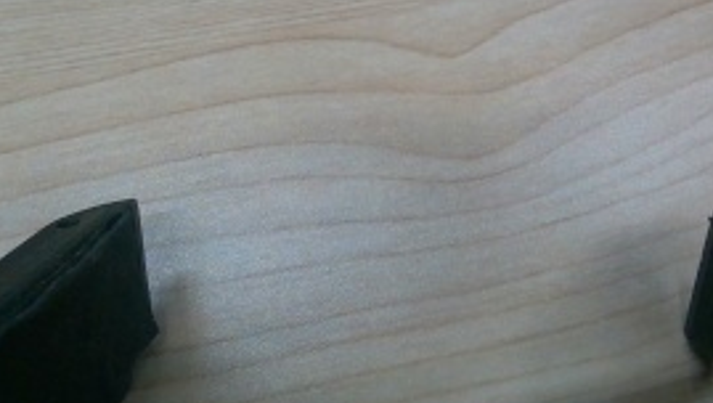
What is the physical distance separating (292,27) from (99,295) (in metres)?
0.079

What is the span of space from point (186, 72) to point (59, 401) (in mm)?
79

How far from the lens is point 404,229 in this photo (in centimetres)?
11.4

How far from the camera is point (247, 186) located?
0.383 ft

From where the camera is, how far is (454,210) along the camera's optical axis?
0.379 ft

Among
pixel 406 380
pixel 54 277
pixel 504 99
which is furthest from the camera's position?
pixel 504 99

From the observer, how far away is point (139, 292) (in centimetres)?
8.6

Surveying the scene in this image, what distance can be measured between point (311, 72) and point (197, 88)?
25 millimetres

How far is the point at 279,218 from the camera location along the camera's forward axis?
0.114 metres

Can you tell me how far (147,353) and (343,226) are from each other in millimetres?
43

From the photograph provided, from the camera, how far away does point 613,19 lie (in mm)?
135

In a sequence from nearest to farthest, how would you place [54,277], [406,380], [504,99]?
[54,277] → [406,380] → [504,99]

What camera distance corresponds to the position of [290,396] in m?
0.102

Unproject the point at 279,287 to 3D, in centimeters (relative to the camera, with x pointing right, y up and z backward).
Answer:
(-1.5, -1.6, -10.9)

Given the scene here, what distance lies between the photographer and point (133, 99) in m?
0.125

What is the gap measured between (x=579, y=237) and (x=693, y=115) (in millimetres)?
39

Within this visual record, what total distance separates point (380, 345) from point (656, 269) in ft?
0.186

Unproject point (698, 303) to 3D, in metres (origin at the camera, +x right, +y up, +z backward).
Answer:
(0.058, -0.017, -0.096)

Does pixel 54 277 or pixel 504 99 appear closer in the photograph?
pixel 54 277

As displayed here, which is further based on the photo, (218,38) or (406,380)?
(218,38)

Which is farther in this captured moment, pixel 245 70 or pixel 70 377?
pixel 245 70

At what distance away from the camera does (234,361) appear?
0.104 metres

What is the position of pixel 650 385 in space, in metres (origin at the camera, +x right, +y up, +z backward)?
(0.054, -0.034, -0.104)
